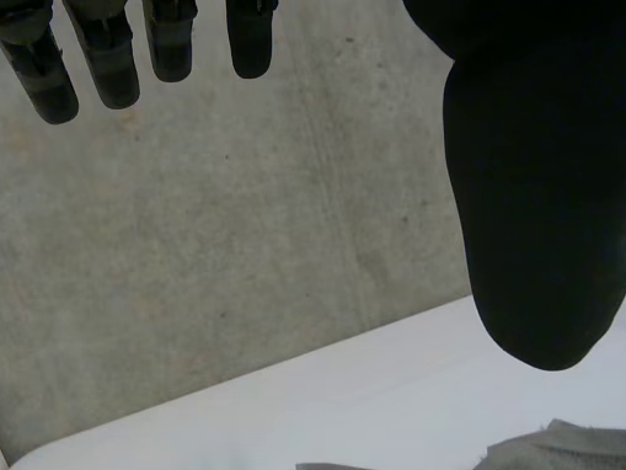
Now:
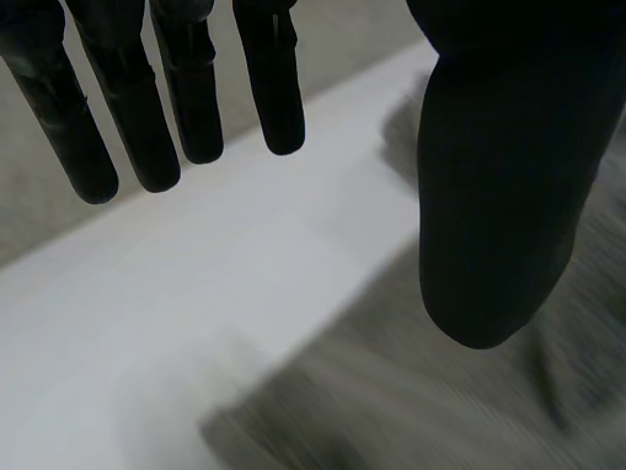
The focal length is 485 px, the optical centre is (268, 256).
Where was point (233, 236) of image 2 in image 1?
[442, 455]
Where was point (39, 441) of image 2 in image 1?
out of view
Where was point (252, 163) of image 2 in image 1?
[459, 349]
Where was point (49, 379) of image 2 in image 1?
out of view
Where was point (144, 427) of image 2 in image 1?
out of view
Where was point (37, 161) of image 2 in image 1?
[243, 302]
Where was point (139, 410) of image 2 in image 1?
out of view
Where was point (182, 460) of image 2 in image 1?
out of view
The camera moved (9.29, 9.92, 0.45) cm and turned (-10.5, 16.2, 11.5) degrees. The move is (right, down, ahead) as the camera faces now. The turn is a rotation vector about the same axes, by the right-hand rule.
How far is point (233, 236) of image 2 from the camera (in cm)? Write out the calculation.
Match in image 1: (442, 455)
Lens distortion: small
With the camera's turn undone = (442, 455) rotated by (10.5, -16.2, -11.5) degrees = (317, 328)
Parallax in y = 328 - 236 = 92 px
Pixels from centre = 328 - 256 = 72 px
Depth = (focal length · move down - pixels from centre · move ahead) / parallax = (485 · 9.92 - 72 · 0.45) / 92 = (4811.2 - 32.4) / 92 = 4778.8 / 92 = 51.9 cm
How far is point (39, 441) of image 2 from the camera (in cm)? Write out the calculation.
Match in image 1: out of view, so can't triangulate
Estimated depth ≈ 36.0 cm
